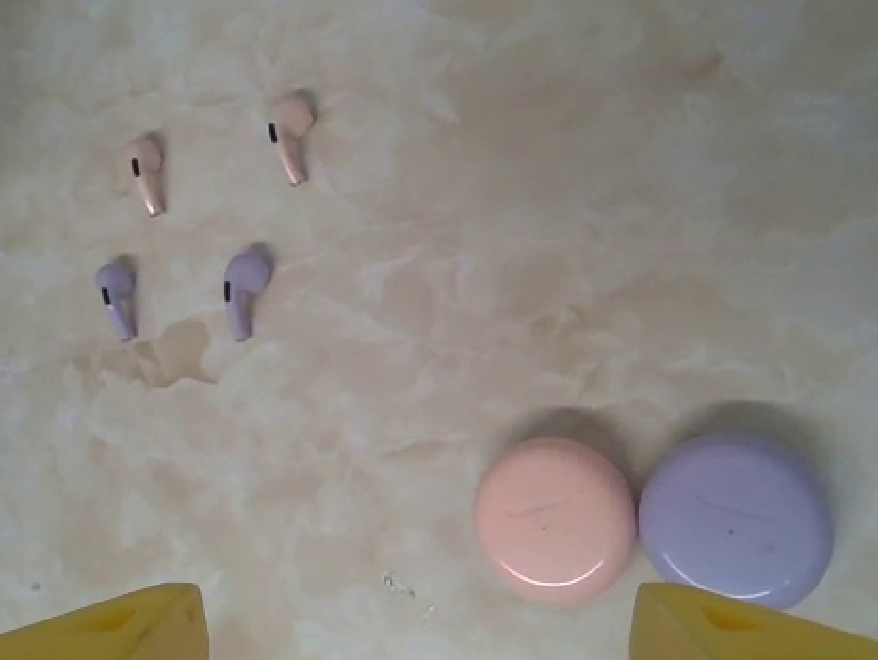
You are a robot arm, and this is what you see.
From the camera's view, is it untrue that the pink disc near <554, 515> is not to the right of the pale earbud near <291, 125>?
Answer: Yes
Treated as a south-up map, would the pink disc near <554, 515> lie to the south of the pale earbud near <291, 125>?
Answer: No
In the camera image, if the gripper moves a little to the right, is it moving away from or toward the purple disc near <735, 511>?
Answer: Toward
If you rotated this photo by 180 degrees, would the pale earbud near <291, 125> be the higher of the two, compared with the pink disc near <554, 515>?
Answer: No
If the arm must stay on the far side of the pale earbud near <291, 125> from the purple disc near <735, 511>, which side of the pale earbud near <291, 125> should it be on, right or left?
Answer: Left
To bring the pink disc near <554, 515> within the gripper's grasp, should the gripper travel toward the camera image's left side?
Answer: No
